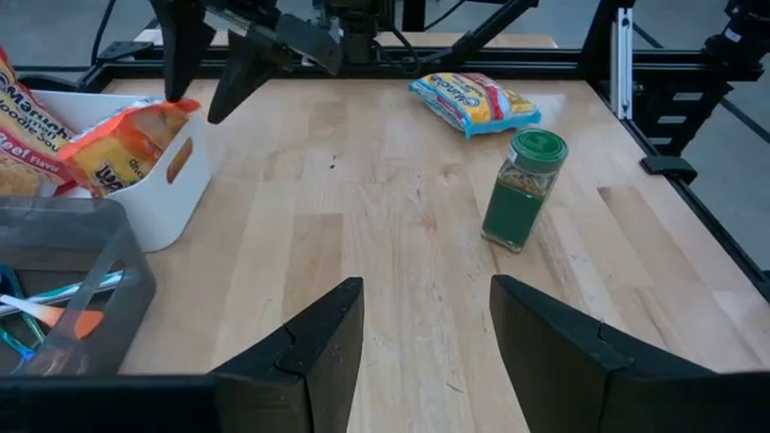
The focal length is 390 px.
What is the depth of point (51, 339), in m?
0.22
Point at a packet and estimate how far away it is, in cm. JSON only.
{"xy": [111, 155], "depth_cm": 28.4}
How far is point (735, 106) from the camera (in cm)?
222.8
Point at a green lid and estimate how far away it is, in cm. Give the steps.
Location: (538, 146)
Edges: (510, 150), (567, 150)
Apparent size = 567 − 510 = 57 px
Actual size ≈ 4.3 cm
Depth = focal length × actual size ÷ apparent size = 390 × 4.3 ÷ 57 = 29.4 cm
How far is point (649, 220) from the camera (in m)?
0.40
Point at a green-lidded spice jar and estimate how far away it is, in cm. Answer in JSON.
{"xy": [527, 175], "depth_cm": 30.6}
